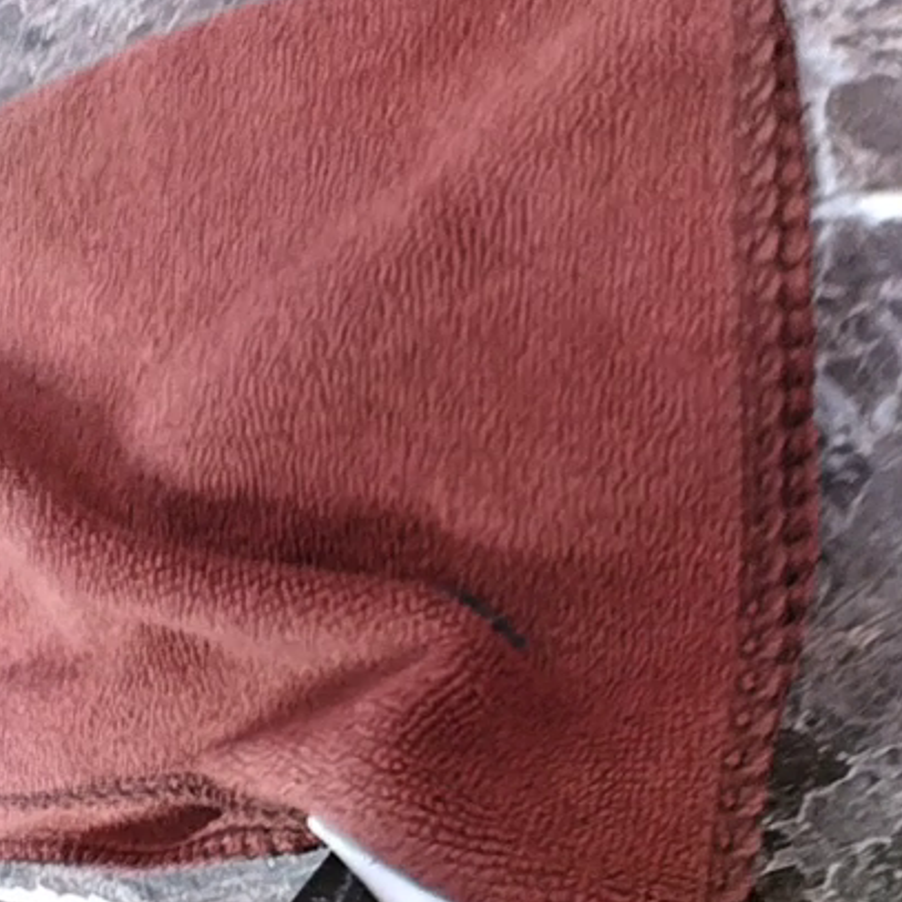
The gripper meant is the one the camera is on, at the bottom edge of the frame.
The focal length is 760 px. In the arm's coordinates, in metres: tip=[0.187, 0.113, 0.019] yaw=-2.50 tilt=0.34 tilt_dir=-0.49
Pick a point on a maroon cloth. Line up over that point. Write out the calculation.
Maroon cloth: at (324, 433)
Spot straight below the gripper: (524, 869)
Offset right in the picture ≈ -0.024 m
Offset up in the picture ≈ 0.058 m
Picture right, in the arm's axes = (cos(yaw), sin(yaw)) = (cos(-2.50), sin(-2.50)) = (-0.801, -0.598)
Picture up, in the arm's axes = (-sin(yaw), cos(yaw)) = (0.598, -0.801)
Move = offset right × picture right + offset up × picture up = -0.024 × (-0.801, -0.598) + 0.058 × (0.598, -0.801) = (0.054, -0.032) m
Goal = tip + move = (0.187, 0.113) + (0.054, -0.032) = (0.241, 0.081) m
Length of the move = √(0.054² + (-0.032)²) = 0.063 m
Already lined up (within 0.02 m)? 0.063 ≥ 0.02, so no
